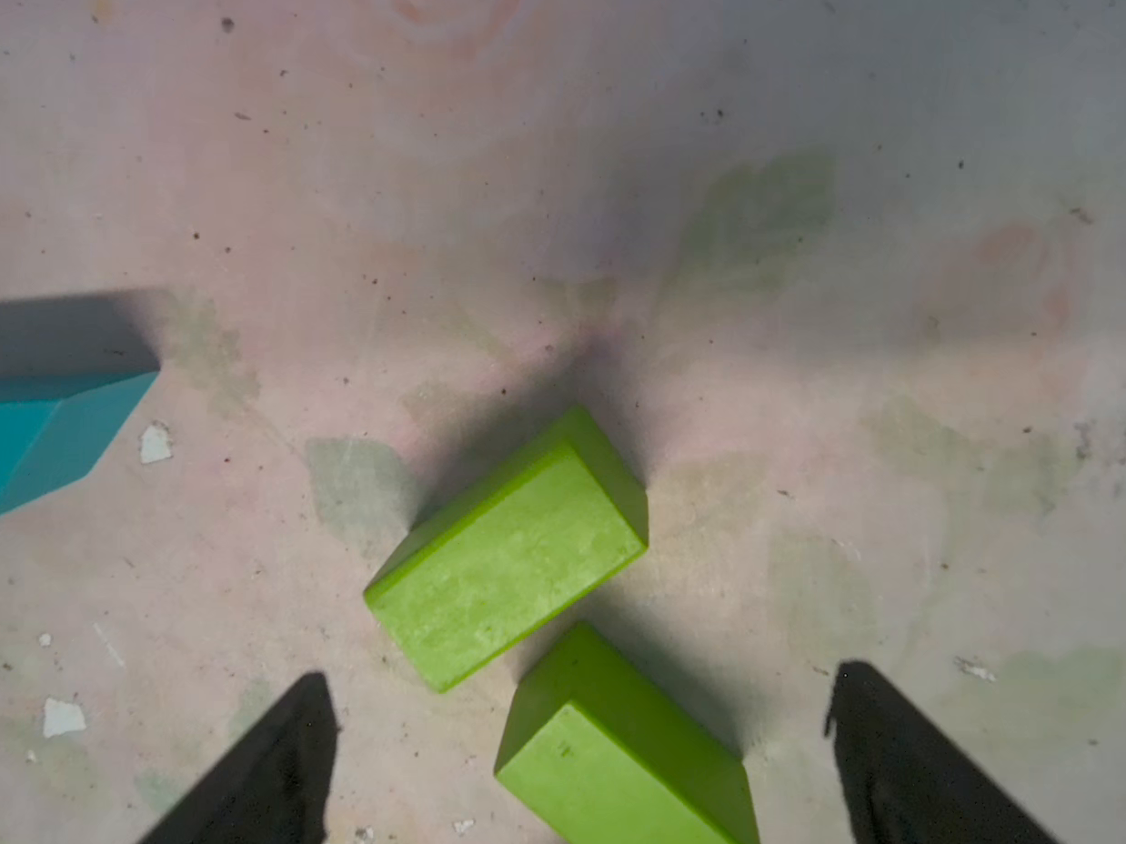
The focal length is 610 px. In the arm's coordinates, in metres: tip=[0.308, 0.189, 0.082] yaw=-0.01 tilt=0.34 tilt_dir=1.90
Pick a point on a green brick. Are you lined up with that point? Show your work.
Green brick: pixel (529, 540)
Where the gripper would land: (591, 552)
Error right in the image ≈ -0.013 m
Error up in the image ≈ 0.002 m
Image right, in the arm's axes = (cos(yaw), sin(yaw)) = (cos(-0.01), sin(-0.01)) = (1.000, -0.010)
Image up, in the arm's axes = (-sin(yaw), cos(yaw)) = (0.010, 1.000)
Move = error right × image right + error up × image up = -0.013 × (1.000, -0.010) + 0.002 × (0.010, 1.000) = (-0.013, 0.002) m
Goal = tip + move = (0.308, 0.189) + (-0.013, 0.002) = (0.295, 0.191) m
Length of the move = √((-0.013)² + 0.002²) = 0.013 m
Lined up (within 0.02 m)? 0.013 < 0.02, so yes
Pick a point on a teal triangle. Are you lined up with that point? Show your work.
Teal triangle: pixel (2, 442)
Where the gripper would land: (591, 552)
Error right in the image ≈ -0.138 m
Error up in the image ≈ 0.019 m
Image right, in the arm's axes = (cos(yaw), sin(yaw)) = (cos(-0.01), sin(-0.01)) = (1.000, -0.010)
Image up, in the arm's axes = (-sin(yaw), cos(yaw)) = (0.010, 1.000)
Move = error right × image right + error up × image up = -0.138 × (1.000, -0.010) + 0.019 × (0.010, 1.000) = (-0.138, 0.020) m
Goal = tip + move = (0.308, 0.189) + (-0.138, 0.020) = (0.170, 0.209) m
Length of the move = √((-0.138)² + 0.020²) = 0.139 m
Lined up (within 0.02 m)? 0.139 ≥ 0.02, so no
